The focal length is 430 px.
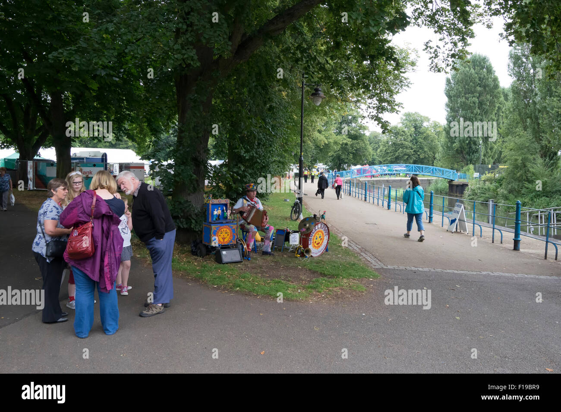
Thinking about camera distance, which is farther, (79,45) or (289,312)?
(79,45)

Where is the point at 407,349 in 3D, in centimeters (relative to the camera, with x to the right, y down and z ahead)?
(141, 160, 475)

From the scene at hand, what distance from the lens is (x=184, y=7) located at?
7.86 meters

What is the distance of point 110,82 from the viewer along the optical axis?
46.0 ft

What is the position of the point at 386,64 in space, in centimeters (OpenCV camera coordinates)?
(295, -396, 1191)

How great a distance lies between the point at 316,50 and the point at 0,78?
453 inches

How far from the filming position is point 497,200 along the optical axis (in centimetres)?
3662

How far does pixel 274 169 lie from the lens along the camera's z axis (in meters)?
14.7

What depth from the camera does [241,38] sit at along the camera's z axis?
954 centimetres

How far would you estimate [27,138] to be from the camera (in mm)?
24812

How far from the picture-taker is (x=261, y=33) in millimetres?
9062

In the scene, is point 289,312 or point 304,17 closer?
point 289,312

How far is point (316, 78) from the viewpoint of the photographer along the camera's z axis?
43.4ft

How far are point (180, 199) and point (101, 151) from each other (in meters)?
33.4

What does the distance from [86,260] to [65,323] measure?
1.11 meters

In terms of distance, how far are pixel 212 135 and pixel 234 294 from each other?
191 inches

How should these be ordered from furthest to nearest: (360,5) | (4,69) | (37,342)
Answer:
(4,69) → (360,5) → (37,342)

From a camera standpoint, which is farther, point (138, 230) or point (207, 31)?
point (207, 31)

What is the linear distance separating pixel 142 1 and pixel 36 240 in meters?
6.42

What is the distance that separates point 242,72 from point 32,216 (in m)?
9.17

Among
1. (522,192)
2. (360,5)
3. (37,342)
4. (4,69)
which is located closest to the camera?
(37,342)

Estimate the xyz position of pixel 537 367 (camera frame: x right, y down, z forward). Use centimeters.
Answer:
(265, 167, 441)

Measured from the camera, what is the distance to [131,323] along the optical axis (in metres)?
5.26
